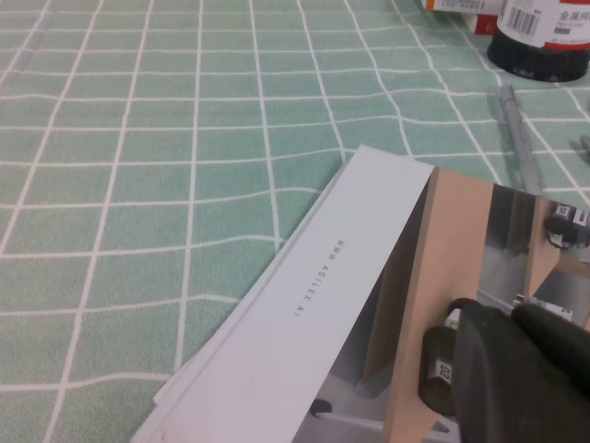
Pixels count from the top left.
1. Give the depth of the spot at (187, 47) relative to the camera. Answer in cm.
About 48.1cm.
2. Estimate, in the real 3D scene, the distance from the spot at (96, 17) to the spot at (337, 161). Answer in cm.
About 30.9cm apart.
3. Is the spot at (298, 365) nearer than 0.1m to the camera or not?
Nope.
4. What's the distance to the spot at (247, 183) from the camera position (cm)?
About 33.8cm.
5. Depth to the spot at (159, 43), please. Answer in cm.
Estimated at 48.4cm.
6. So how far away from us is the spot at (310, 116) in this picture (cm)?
I'd estimate 40.2cm.
